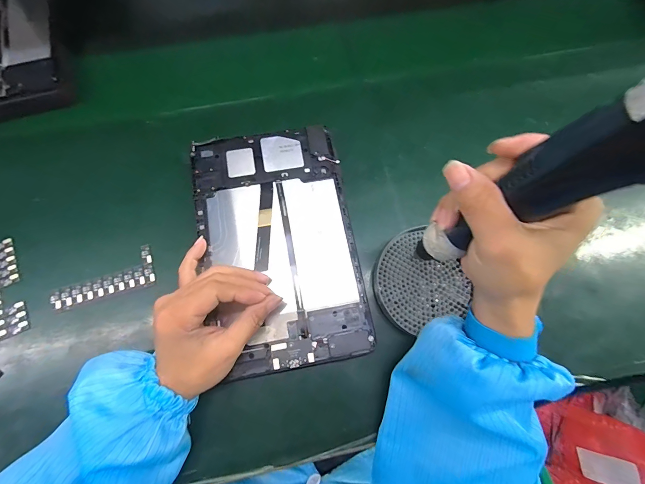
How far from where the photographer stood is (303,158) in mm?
329

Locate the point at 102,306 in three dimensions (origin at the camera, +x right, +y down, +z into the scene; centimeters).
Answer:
(-21.9, 6.4, 30.5)

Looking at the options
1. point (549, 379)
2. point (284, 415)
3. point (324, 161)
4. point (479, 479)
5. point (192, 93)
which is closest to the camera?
point (549, 379)

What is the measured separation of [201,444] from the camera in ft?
0.920

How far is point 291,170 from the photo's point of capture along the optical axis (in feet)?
1.068

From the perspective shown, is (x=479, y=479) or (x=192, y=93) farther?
(x=192, y=93)

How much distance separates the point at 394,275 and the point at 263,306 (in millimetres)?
140

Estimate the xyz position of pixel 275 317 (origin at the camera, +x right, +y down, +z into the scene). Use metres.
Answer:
(-0.044, 0.070, 0.286)

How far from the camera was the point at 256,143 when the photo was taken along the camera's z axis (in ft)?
1.085

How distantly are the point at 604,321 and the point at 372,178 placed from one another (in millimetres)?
285

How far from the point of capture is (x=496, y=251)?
179 millimetres

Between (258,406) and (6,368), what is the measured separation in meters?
0.239

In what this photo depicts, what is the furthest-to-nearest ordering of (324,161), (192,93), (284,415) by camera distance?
1. (192,93)
2. (324,161)
3. (284,415)

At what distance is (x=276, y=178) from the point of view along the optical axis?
320 mm

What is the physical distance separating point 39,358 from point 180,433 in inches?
6.75

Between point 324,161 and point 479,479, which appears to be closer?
point 479,479

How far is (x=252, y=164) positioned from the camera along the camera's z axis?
1.062 ft

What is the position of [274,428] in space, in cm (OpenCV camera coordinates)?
(-4.5, 17.5, 28.8)

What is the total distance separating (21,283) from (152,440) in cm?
22.4

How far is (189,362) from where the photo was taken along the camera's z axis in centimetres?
22.8

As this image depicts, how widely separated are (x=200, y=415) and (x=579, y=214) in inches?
13.18

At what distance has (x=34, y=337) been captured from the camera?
0.295 metres

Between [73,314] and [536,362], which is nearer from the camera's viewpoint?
[536,362]
